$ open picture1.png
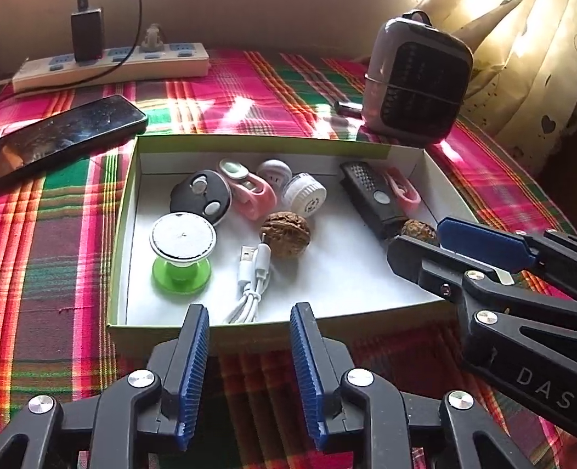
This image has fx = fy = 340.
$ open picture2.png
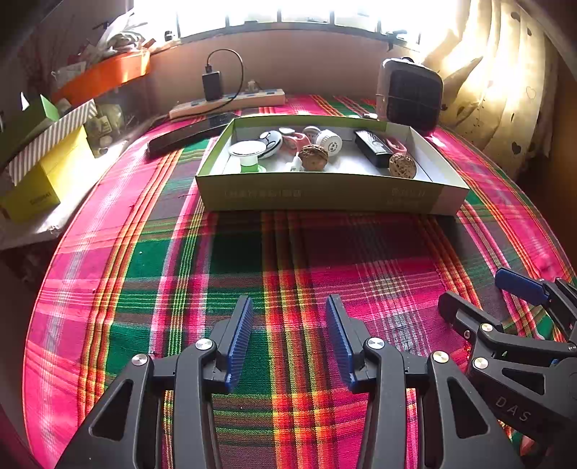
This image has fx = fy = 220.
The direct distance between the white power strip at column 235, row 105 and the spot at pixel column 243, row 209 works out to 34.8 centimetres.
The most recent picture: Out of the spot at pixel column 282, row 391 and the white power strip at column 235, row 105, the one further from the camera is the white power strip at column 235, row 105.
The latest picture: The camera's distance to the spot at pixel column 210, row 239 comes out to 16.3 centimetres.
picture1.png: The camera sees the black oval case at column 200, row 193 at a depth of 20.6 centimetres.
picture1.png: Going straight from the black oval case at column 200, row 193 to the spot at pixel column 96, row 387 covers 13.0 centimetres.
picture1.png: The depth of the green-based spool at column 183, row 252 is 15.7 centimetres.
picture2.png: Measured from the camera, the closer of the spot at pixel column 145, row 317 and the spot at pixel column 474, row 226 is the spot at pixel column 145, row 317.
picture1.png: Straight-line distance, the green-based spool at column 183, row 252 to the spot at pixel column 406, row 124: 28.8 centimetres.
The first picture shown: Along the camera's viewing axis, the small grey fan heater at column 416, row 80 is 30.6 centimetres out.
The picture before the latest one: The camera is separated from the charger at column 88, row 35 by 30.2 centimetres.
